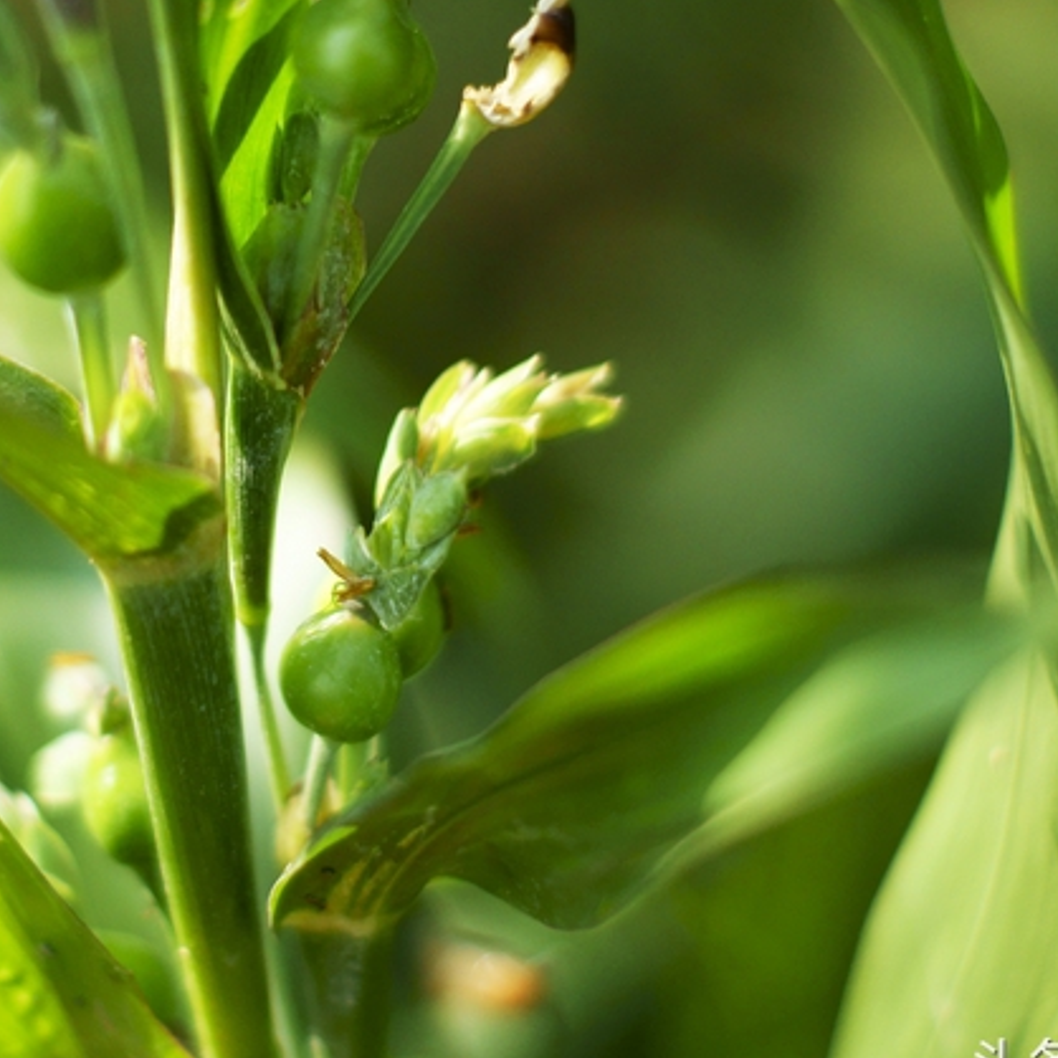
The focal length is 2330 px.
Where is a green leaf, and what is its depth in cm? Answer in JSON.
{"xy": [659, 753], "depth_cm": 14.9}
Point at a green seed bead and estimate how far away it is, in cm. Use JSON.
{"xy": [56, 218], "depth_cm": 13.2}
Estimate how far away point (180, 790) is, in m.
0.15
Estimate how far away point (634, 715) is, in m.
0.14
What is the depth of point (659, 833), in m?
0.15
